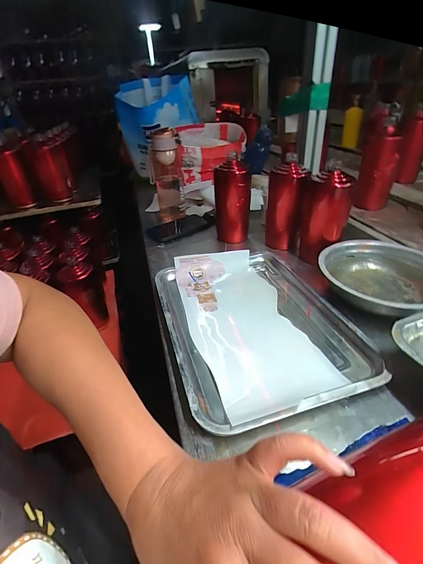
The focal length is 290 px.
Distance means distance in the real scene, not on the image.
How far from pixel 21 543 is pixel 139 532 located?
74 mm

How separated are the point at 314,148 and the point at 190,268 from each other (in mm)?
383

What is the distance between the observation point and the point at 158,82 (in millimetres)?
1270

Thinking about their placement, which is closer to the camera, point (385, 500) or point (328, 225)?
point (385, 500)

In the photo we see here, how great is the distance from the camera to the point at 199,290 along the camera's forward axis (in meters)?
0.532

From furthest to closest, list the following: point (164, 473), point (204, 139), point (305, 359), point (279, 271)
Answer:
point (204, 139), point (279, 271), point (305, 359), point (164, 473)

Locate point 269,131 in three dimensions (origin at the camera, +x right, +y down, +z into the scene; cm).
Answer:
(20.3, -52.4, 99.9)

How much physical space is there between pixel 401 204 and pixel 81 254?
0.878 m

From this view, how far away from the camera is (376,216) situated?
29.56 inches

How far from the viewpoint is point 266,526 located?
0.146 m

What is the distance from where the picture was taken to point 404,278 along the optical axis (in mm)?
516

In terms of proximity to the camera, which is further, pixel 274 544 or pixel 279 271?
pixel 279 271

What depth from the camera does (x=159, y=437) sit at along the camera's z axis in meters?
0.218

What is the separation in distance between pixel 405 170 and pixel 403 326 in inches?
32.77

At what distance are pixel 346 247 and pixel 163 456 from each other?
508 mm

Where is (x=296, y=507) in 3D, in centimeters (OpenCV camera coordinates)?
(4.3, 11.4, 14.5)

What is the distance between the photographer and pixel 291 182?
59.6 cm

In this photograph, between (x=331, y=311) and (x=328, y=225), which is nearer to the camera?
(x=331, y=311)

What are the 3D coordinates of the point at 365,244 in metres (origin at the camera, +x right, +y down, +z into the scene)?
(0.303, -0.073, 0.565)

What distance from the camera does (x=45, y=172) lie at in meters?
0.922

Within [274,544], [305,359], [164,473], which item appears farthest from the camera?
[305,359]

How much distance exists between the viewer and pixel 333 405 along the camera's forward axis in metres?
0.332

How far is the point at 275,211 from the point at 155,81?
1010 millimetres
